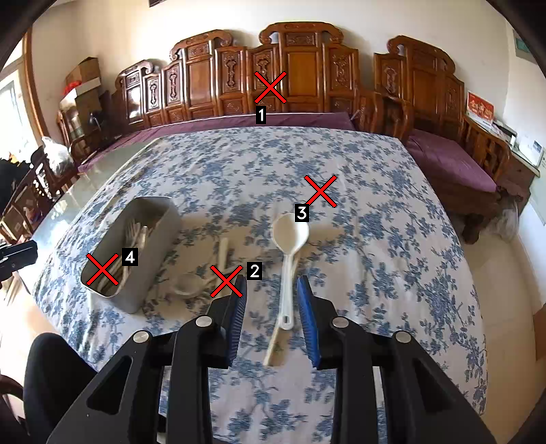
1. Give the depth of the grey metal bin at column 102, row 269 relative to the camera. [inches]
11.2
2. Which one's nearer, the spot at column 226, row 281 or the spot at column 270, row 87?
spot at column 226, row 281
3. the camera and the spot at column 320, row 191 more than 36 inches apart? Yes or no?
no
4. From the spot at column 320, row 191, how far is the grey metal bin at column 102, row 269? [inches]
17.6
